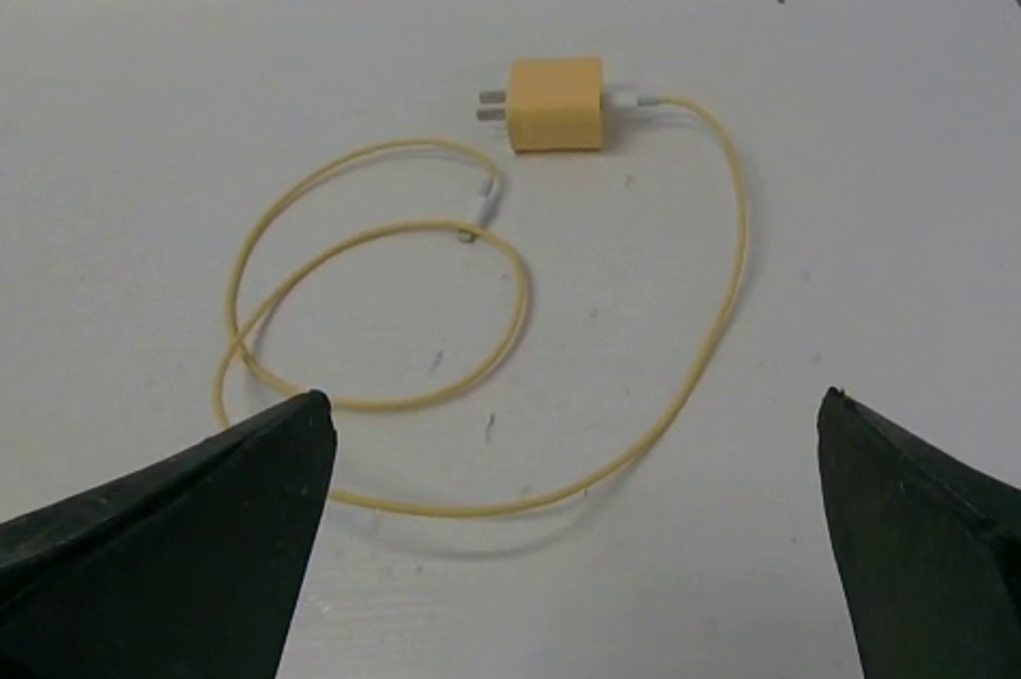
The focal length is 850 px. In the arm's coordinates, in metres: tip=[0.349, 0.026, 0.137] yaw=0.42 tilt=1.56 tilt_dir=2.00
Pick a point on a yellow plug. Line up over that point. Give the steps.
Yellow plug: at (551, 99)
Spot straight below the gripper: (612, 652)
Gap right in the image ≈ -0.025 m
Gap up in the image ≈ 0.226 m
Image right, in the arm's axes = (cos(yaw), sin(yaw)) = (cos(0.42), sin(0.42)) = (0.913, 0.408)
Image up, in the arm's axes = (-sin(yaw), cos(yaw)) = (-0.408, 0.913)
Move = gap right × image right + gap up × image up = -0.025 × (0.913, 0.408) + 0.226 × (-0.408, 0.913) = (-0.115, 0.196) m
Target = tip + move = (0.349, 0.026) + (-0.115, 0.196) = (0.234, 0.222) m
Distance to move = √((-0.115)² + 0.196²) = 0.227 m
Lined up before moving (within 0.02 m)? 0.227 ≥ 0.02, so no
